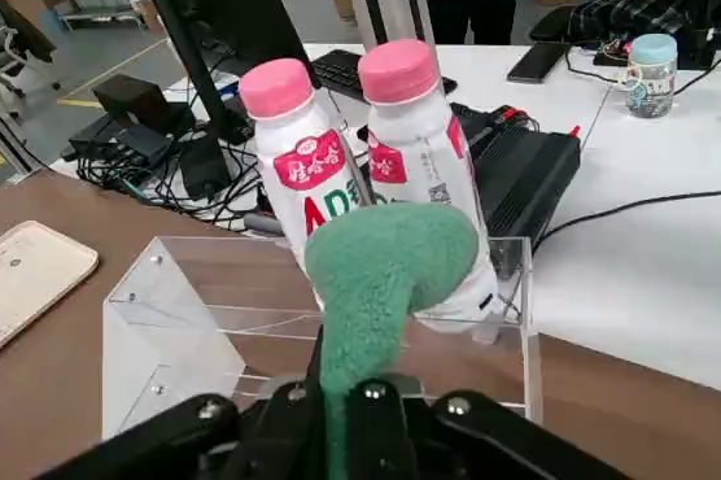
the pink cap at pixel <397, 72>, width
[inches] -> ~1.5 in
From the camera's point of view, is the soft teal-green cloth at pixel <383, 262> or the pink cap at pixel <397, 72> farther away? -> the pink cap
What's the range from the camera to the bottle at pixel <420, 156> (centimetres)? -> ~26.7 cm
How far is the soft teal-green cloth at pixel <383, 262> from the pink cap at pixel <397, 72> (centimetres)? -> ~12.8 cm
